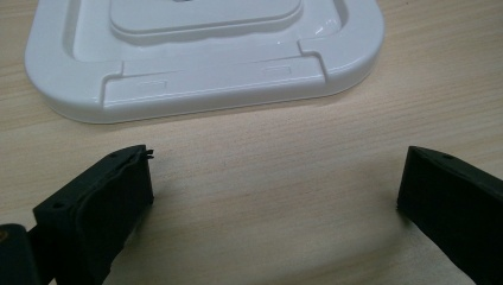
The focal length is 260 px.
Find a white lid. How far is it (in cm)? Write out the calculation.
Position in the image: (202, 54)
Edge pixels: (25, 61), (374, 61)
Apparent span = 374 - 25 = 349 px
Actual span: about 16.0 cm
Depth = focal length * actual span / apparent span = 260 * 16.0 / 349 = 11.9 cm
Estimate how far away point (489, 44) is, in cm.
13.4
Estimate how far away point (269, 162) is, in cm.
10.6
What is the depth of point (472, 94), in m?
0.120
